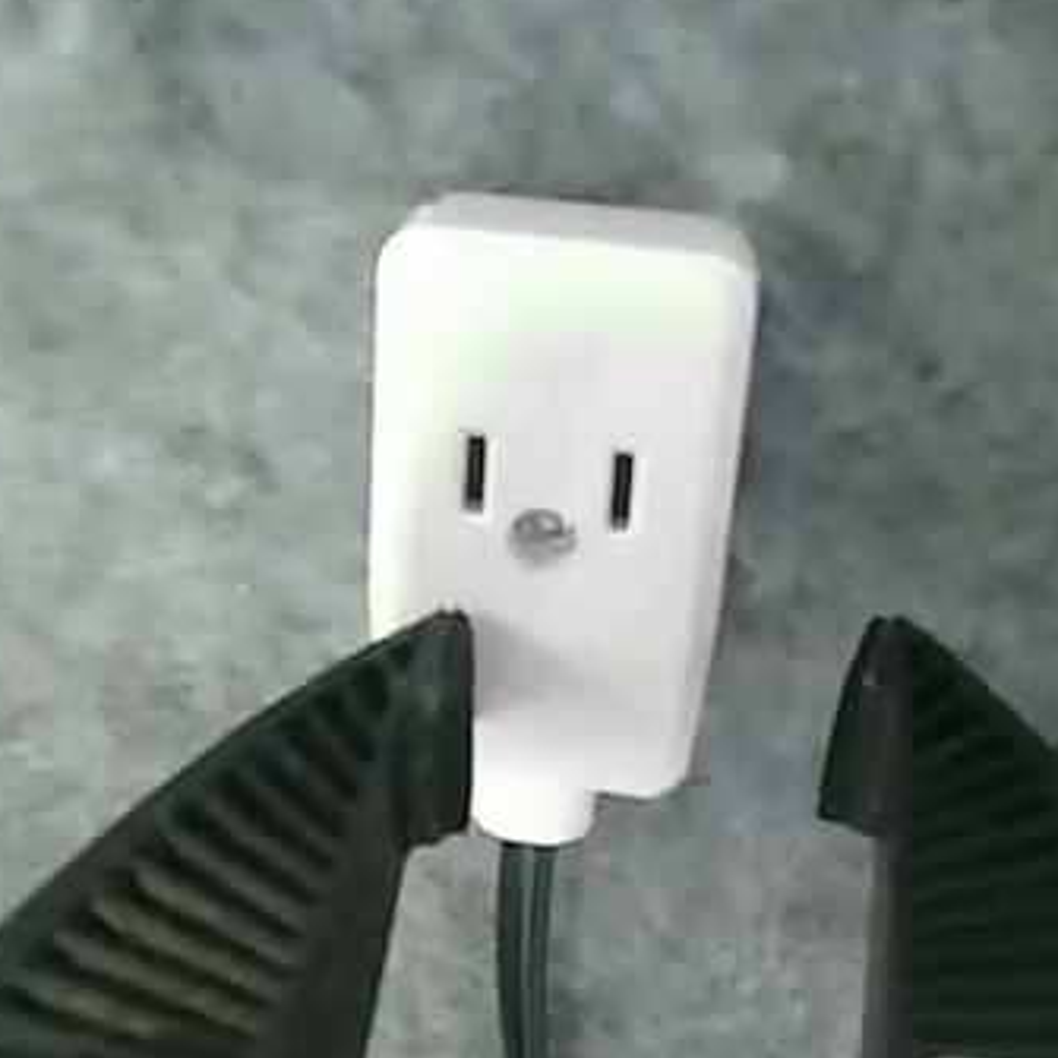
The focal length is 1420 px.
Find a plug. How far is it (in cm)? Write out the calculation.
Location: (563, 339)
Opposite edges: (517, 840), (574, 204)
Size in pixels = sqrt((574 - 517)^2 + (840 - 204)^2) = 639 px
Physical size ≈ 5.7 cm
Depth = focal length * physical size / size in pixels = 1420 * 5.7 / 639 = 12.7 cm
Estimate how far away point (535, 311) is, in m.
0.116
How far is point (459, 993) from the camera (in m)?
0.150
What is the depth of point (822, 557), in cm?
13.7
